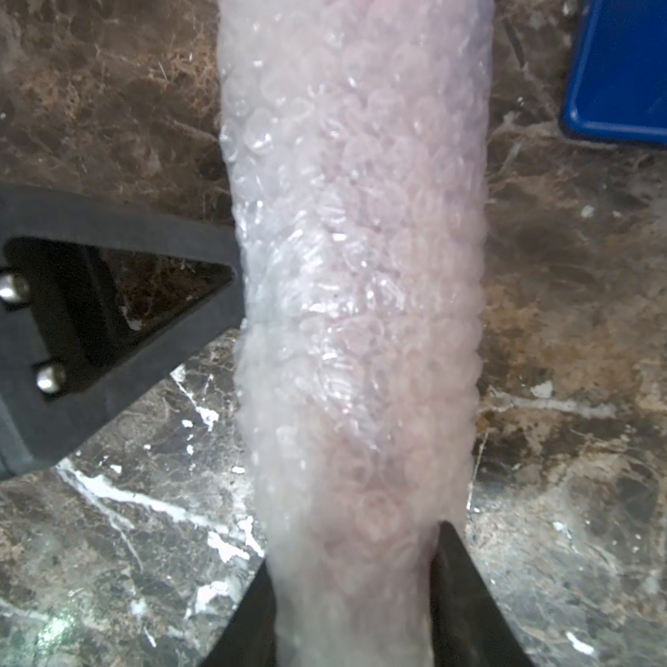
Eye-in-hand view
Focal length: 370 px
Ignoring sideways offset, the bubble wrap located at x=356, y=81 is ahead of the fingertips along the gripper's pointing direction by 3.0 cm.
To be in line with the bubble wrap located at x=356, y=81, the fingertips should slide 0.3 cm to the left.
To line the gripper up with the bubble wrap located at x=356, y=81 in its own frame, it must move 9.7 cm up.
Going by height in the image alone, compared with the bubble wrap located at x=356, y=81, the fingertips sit lower.
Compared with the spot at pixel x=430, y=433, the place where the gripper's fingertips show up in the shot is lower.
